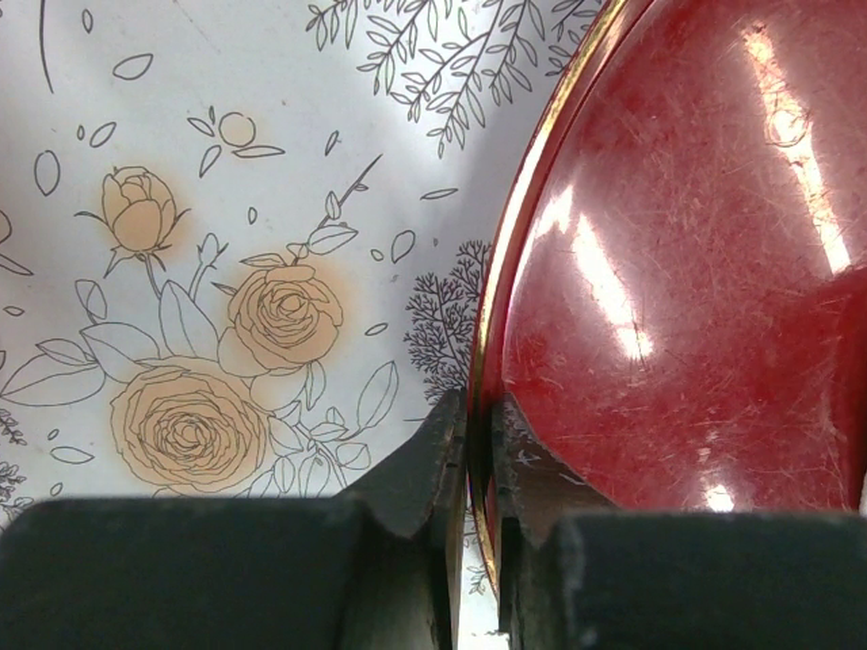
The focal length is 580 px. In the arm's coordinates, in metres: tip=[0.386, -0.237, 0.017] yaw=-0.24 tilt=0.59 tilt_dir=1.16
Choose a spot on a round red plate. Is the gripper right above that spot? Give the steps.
Round red plate: at (722, 244)
Going straight down, the gripper lands at: (476, 398)
Gap right in the image ≈ 0.061 m
Gap up in the image ≈ 0.041 m
Image right, in the arm's axes = (cos(yaw), sin(yaw)) = (cos(-0.24), sin(-0.24)) = (0.971, -0.238)
Image up, in the arm's axes = (-sin(yaw), cos(yaw)) = (0.238, 0.971)
Move = gap right × image right + gap up × image up = 0.061 × (0.971, -0.238) + 0.041 × (0.238, 0.971) = (0.069, 0.025) m
Goal = tip + move = (0.386, -0.237) + (0.069, 0.025) = (0.455, -0.212) m
Distance to move = √(0.069² + 0.025²) = 0.073 m
Lined up (within 0.02 m)? 0.073 ≥ 0.02, so no
